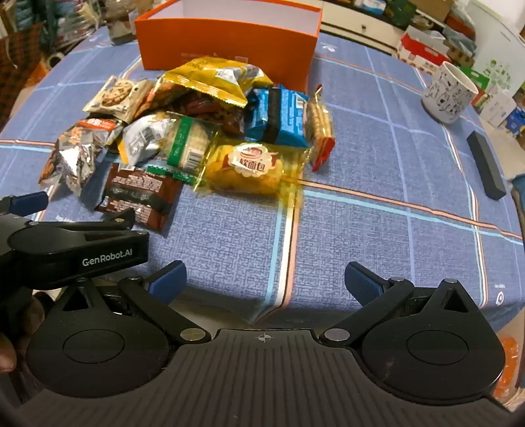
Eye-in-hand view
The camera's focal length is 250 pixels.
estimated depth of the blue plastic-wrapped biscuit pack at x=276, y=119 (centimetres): 24.8
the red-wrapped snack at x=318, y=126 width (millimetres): 34
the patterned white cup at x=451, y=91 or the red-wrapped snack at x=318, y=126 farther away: patterned white cup
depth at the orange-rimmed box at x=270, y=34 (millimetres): 267
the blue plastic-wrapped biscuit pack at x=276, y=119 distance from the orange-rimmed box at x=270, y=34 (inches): 5.3
